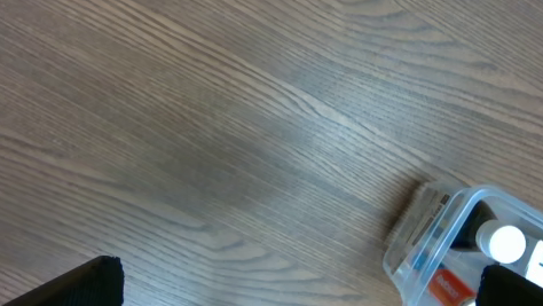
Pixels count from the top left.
- estimated depth of the point at (356, 285): 39 cm
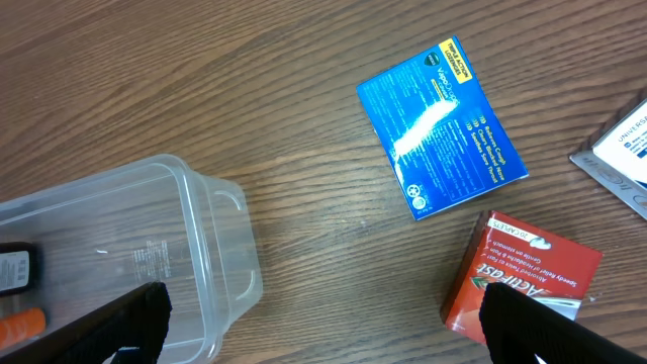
- estimated depth of the point at (431, 135): 24 cm
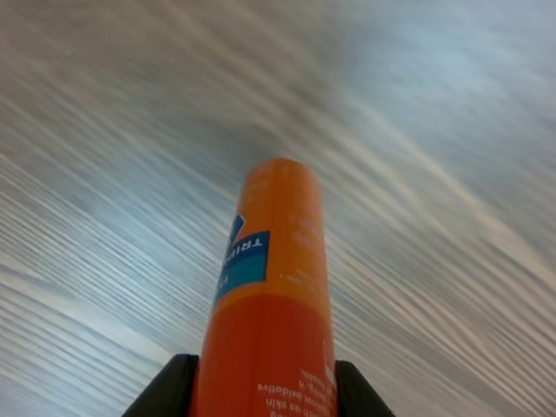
- estimated depth of the point at (97, 374): 25 cm
